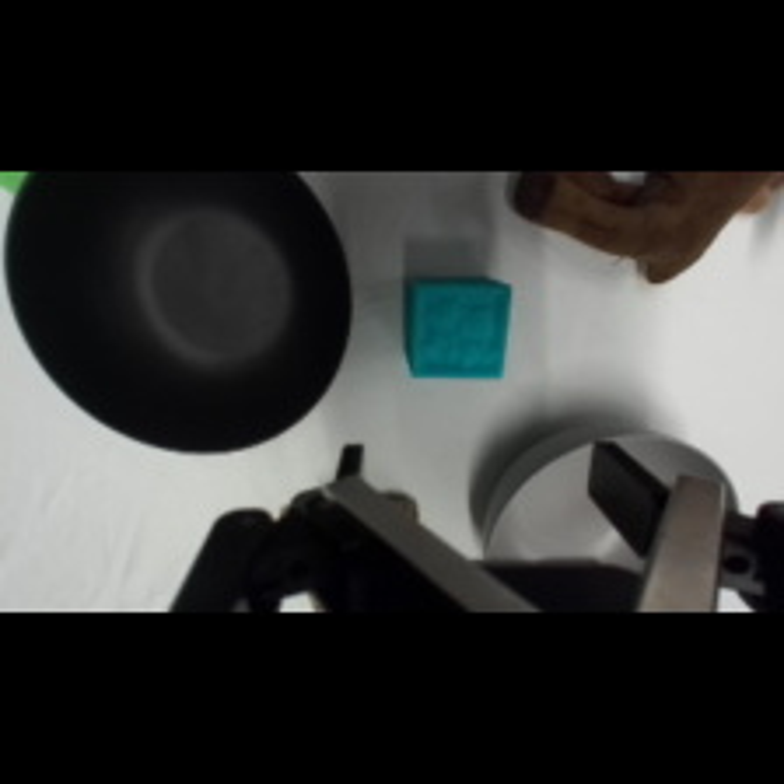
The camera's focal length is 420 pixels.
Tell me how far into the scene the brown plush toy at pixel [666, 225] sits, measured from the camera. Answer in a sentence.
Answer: The brown plush toy at pixel [666, 225] has a depth from the camera of 9.6 inches.
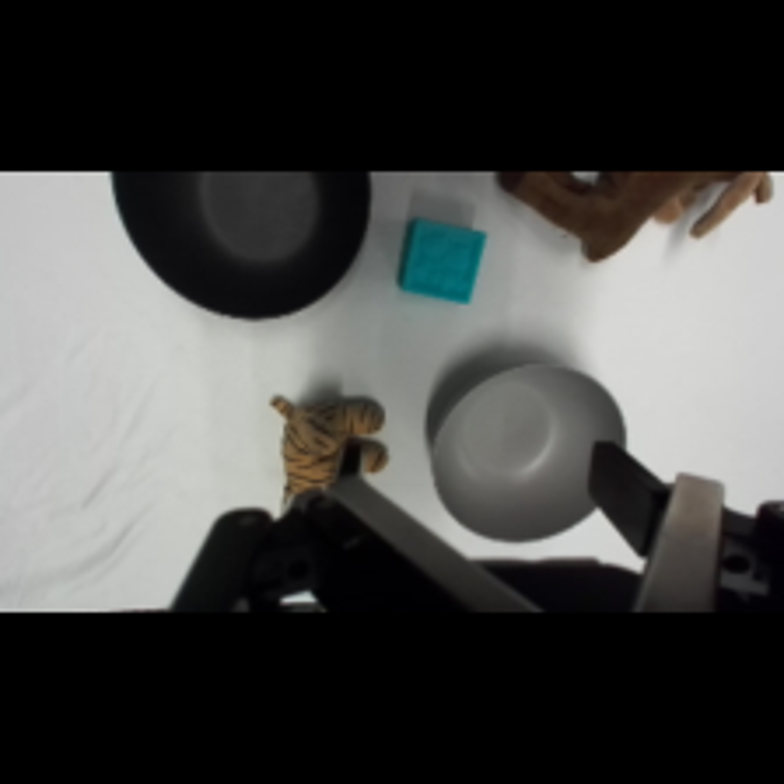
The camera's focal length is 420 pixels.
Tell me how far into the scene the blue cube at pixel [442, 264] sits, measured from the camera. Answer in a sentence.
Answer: The blue cube at pixel [442, 264] has a depth from the camera of 13.1 inches.
